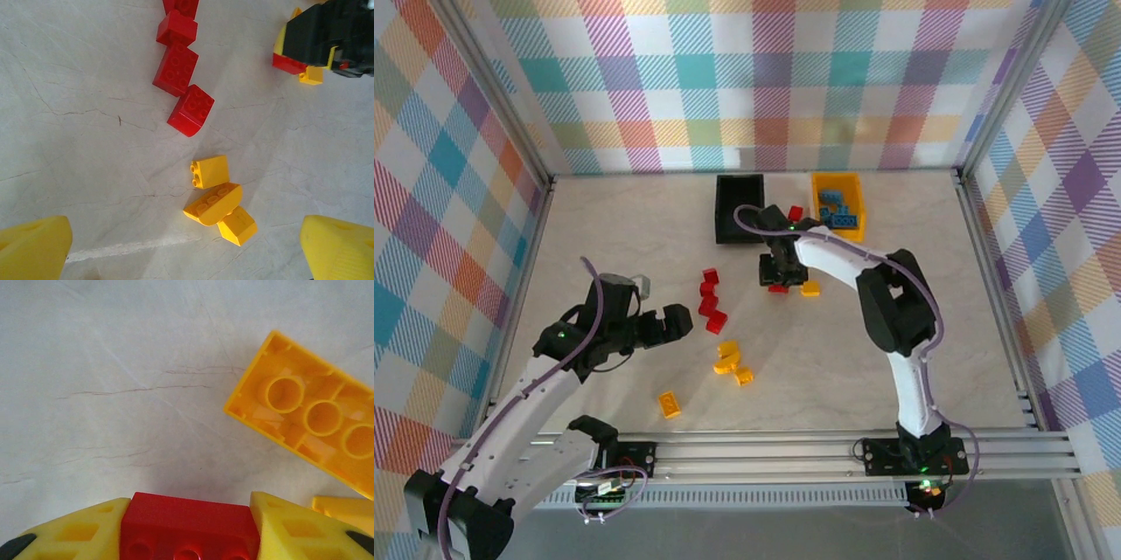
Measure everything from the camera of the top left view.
- Before I pick it up, is the loose red bricks located at 181,67 wider than 0.07 m? Return a boolean.
- false
- The loose red bricks located at 181,67 is how far from the camera? Use m.
- roughly 0.236 m
- longest dimension the loose red bricks located at 181,67
Use m.
- roughly 0.051 m
